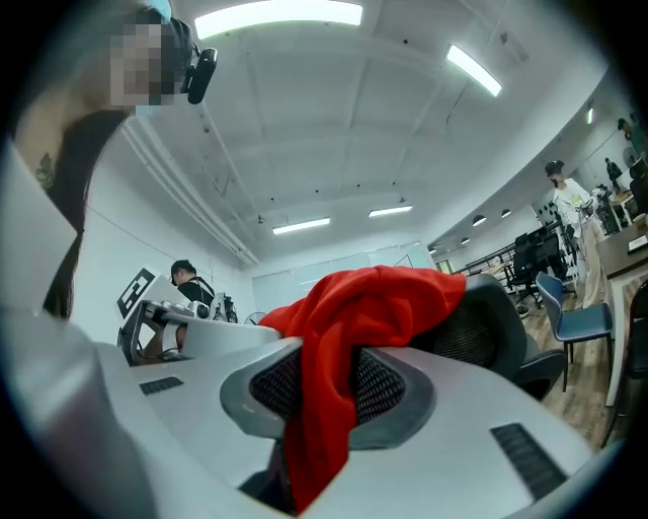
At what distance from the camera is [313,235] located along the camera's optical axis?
445.6 cm

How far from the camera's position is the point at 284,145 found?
2286 millimetres

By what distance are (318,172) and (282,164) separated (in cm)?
77.5

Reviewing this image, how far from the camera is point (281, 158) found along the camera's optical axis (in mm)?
2515

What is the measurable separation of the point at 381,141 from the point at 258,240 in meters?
3.981

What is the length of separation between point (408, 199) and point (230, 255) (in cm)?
539.2

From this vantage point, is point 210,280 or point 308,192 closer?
point 210,280

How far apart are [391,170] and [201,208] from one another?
157.26 inches

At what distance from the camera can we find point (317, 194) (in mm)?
3597

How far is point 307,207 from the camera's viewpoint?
3.647 meters

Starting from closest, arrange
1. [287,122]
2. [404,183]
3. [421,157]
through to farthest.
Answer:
1. [287,122]
2. [421,157]
3. [404,183]

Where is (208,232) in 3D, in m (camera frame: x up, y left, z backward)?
(0.548, 2.482, -2.720)

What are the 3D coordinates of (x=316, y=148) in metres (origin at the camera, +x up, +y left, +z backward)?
(2.061, 0.180, -2.488)

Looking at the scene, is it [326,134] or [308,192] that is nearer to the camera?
[326,134]

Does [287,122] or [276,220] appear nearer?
[287,122]

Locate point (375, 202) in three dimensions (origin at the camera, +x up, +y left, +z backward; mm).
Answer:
(1575, -1371, -4003)

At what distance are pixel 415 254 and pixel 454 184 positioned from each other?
2.336 m

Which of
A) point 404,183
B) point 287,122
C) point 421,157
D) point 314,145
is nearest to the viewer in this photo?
point 287,122

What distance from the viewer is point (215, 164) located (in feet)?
7.023

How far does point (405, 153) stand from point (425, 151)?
1.903 feet

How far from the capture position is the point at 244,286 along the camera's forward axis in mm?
3785

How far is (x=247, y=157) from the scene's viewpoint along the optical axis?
7.492 ft

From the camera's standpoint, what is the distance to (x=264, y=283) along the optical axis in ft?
12.994
